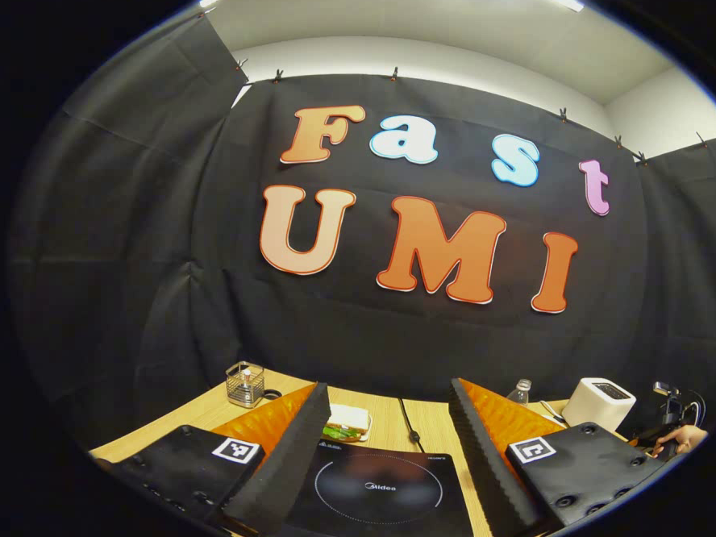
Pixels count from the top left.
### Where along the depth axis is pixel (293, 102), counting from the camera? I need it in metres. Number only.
0.831

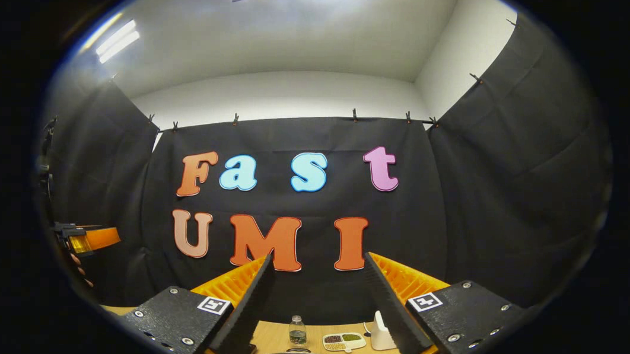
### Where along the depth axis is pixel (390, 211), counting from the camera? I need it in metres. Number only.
0.866

